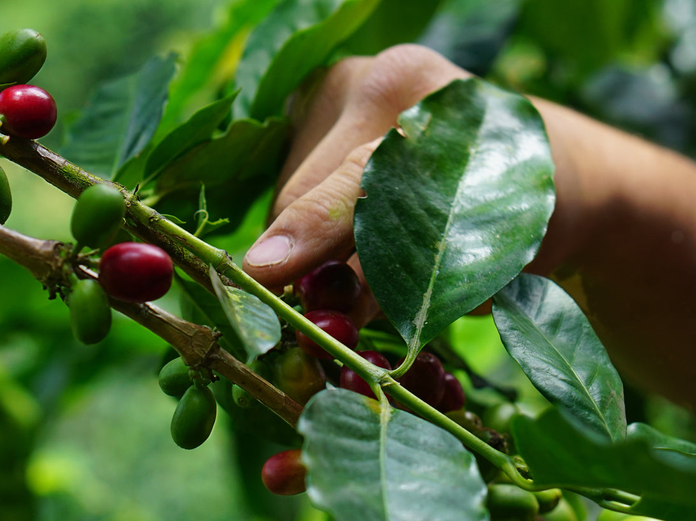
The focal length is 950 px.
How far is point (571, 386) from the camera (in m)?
0.23
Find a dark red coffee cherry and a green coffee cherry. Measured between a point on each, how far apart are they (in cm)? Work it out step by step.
Dark red coffee cherry: at (136, 271), depth ≈ 19.8 cm
Green coffee cherry: at (89, 312), depth ≈ 19.7 cm
Gap across the image ≈ 1.3 cm
Depth gap = 19.8 - 19.7 = 0.1 cm
Total distance = sqrt(gap across the image^2 + depth gap^2) = sqrt(1.3^2 + 0.1^2) = 1.3 cm
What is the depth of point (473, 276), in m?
0.24
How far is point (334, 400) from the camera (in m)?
0.20
